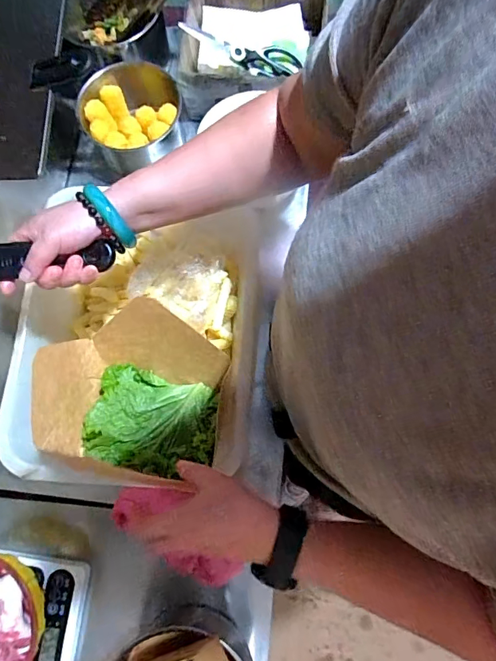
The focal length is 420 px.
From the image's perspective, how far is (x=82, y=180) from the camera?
0.684m

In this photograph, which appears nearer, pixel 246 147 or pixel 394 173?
pixel 394 173

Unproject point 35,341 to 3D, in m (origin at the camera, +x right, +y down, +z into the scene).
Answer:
(-0.270, 0.014, 0.533)

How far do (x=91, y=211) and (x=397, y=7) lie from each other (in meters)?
0.287

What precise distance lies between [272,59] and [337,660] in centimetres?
144.4

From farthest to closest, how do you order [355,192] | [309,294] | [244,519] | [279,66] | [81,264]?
[279,66]
[81,264]
[244,519]
[309,294]
[355,192]

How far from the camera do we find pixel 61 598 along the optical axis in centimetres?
51.1

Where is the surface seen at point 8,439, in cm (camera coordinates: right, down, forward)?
(-27.2, 12.4, 47.9)

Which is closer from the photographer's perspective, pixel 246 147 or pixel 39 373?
pixel 246 147

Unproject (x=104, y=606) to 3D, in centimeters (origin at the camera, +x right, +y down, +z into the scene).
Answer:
(-18.2, 35.0, 53.3)

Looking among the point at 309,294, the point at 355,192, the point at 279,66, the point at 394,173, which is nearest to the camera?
the point at 394,173

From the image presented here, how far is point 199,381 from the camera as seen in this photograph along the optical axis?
1.669ft

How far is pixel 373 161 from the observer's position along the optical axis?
0.775ft

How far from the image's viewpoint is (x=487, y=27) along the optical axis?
0.178 m

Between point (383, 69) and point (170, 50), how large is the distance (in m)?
0.658

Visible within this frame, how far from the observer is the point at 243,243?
0.593 meters

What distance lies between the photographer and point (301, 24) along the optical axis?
699 mm

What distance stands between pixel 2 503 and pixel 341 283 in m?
0.565

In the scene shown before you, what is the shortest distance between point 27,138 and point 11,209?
12.1 cm

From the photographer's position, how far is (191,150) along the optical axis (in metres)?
0.394

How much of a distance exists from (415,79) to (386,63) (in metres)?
0.027

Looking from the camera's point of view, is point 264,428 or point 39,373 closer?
point 39,373

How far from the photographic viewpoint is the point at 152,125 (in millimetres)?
619
